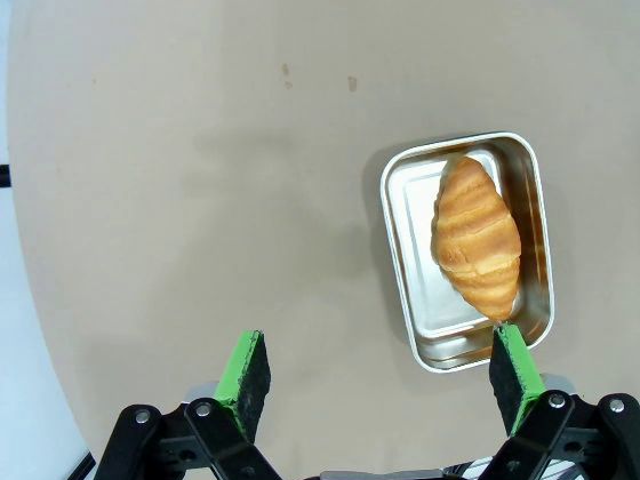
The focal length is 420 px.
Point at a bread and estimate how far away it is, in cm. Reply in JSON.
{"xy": [478, 240], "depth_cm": 32.0}
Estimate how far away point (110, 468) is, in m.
0.07
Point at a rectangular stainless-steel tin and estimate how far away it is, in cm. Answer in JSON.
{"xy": [450, 335], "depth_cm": 37.7}
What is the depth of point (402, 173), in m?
0.35
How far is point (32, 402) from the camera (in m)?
0.76
